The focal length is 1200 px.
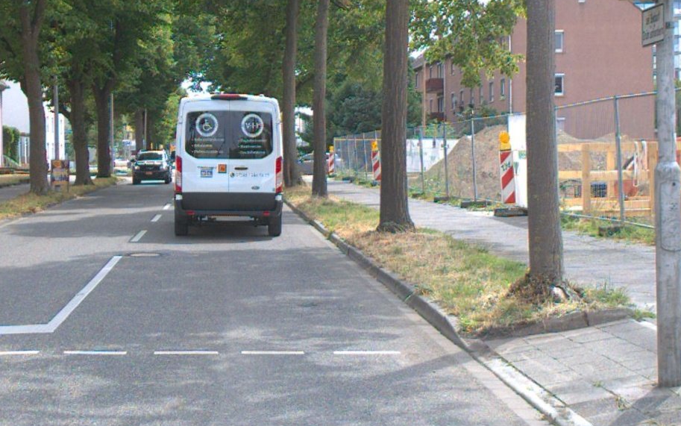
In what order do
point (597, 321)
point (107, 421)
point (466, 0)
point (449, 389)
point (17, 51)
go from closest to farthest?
point (107, 421) → point (449, 389) → point (597, 321) → point (466, 0) → point (17, 51)

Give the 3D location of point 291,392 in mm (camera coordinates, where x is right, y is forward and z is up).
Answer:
(-328, 7984, -1123)

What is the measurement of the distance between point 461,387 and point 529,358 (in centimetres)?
101

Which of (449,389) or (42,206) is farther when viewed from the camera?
(42,206)

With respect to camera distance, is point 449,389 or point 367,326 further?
point 367,326

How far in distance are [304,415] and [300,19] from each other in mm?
41447

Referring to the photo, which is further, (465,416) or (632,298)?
(632,298)

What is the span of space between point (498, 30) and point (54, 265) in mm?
9089

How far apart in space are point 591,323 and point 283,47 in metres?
39.7

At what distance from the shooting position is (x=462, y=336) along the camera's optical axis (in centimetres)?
1020

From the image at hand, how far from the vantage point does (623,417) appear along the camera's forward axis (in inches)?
281

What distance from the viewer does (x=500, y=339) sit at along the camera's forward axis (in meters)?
9.97

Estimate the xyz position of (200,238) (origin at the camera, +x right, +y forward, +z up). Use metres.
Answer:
(-2.58, 22.07, -0.45)

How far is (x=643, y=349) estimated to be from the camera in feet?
28.9

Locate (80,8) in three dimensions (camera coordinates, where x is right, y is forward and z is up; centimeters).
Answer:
(-888, 4052, 666)

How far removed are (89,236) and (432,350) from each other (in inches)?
548

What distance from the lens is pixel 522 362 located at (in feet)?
29.1

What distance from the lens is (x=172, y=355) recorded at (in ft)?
30.4

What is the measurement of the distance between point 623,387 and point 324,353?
2.59 meters

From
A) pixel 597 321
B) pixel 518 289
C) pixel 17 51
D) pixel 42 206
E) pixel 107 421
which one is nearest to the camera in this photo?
pixel 107 421

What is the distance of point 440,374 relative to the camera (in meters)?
8.52

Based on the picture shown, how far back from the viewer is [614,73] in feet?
264

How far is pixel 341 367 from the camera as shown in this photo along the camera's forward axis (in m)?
8.89
